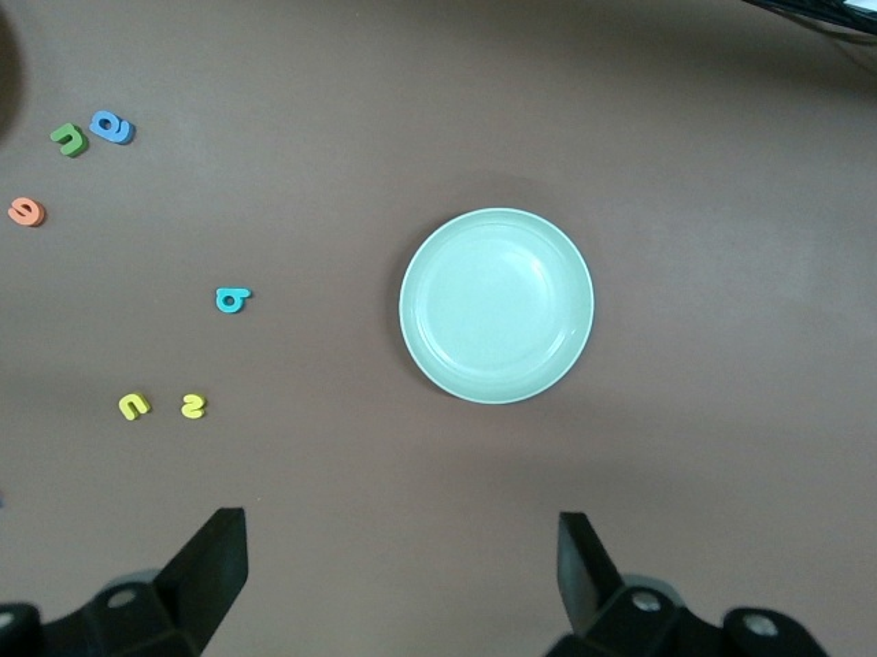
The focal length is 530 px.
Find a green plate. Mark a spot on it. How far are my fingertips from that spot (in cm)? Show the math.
Where the fingertips would meet: pixel (406, 523), depth ≈ 16.4 cm
Green plate: pixel (498, 304), depth ≈ 55.3 cm
Forward = object depth - fingertip depth = 55.3 - 16.4 = 38.9 cm
Right of the fingertips ≈ 6.9 cm
Down from the fingertips ≈ -8.7 cm
Distance = √(forward² + right² + down²) = √(38.9² + 6.9² + (-8.7)²) = 40.5 cm
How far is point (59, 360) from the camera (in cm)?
53.0
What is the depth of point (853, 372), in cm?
60.3
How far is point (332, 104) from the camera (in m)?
0.52
